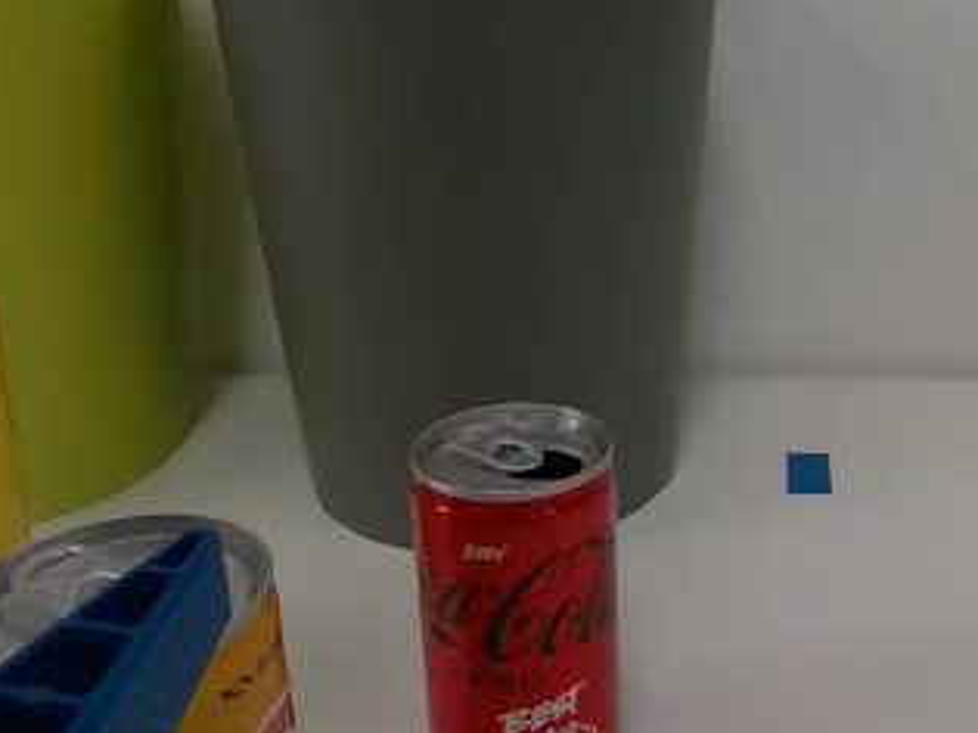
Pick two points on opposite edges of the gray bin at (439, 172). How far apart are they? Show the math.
True size ≈ 16.2 cm
Edges: (264, 240), (689, 224)
Size in the image = √((689 - 264)² + (240 - 224)²) = 425 px
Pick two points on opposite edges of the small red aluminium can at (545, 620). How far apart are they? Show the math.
True size ≈ 4.9 cm
Edges: (425, 622), (614, 619)
Size in the image = √((614 - 425)² + (622 - 619)²) = 189 px
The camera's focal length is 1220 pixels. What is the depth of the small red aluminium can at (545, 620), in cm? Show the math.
Distance = focal length · true size / size in the image = 1220 · 4.9 / 189 = 31.6 cm
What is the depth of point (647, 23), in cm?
42.5
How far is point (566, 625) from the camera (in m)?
0.308
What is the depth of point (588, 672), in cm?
31.6
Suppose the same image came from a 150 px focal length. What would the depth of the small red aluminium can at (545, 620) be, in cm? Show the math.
Distance = focal length · true size / size in the image = 150 · 4.9 / 189 = 3.9 cm
